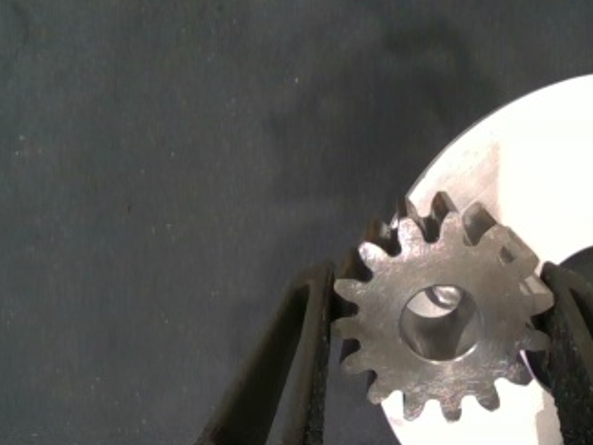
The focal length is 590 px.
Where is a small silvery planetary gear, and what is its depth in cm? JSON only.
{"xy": [418, 331], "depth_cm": 12.0}
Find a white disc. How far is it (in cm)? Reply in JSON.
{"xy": [590, 165], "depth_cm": 15.4}
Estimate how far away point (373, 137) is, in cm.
15.6
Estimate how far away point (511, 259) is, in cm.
10.8
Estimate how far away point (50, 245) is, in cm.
16.0
